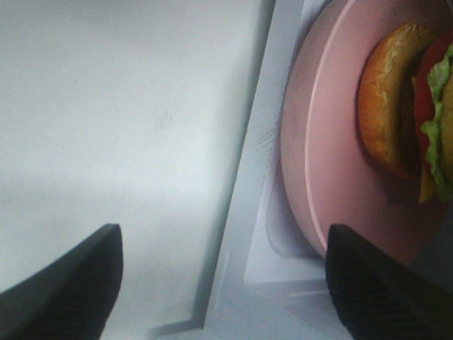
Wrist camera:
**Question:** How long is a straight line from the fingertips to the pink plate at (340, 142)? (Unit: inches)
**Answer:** Approx. 6.3 inches.

